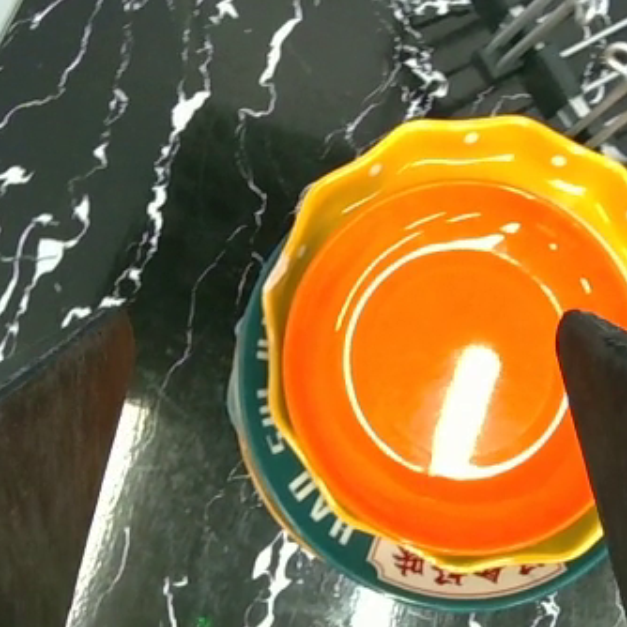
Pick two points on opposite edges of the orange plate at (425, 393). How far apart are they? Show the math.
True size ≈ 14.8 cm
Edge pixels: (402, 539), (506, 186)
Size in pixels = √((506 − 402)² + (539 − 186)²) = 368 px
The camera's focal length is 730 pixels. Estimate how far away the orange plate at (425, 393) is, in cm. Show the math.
Depth = focal length × true size / size in pixels = 730 × 14.8 / 368 = 29.4 cm
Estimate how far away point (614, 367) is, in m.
0.12
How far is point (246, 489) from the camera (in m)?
0.37
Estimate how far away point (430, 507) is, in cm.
28.7
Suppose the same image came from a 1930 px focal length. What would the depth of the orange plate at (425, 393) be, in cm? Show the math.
Depth = focal length × true size / size in pixels = 1930 × 14.8 / 368 = 77.6 cm
